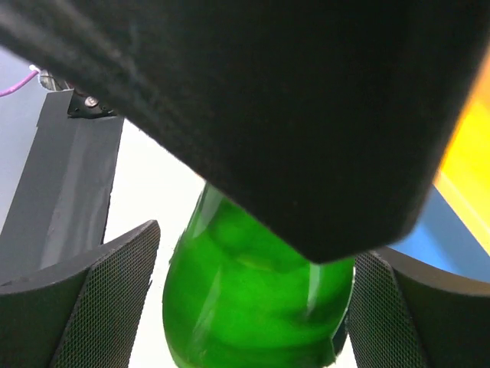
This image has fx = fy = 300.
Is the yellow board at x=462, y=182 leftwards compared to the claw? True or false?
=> false
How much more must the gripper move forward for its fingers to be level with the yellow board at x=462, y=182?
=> 0.033 m
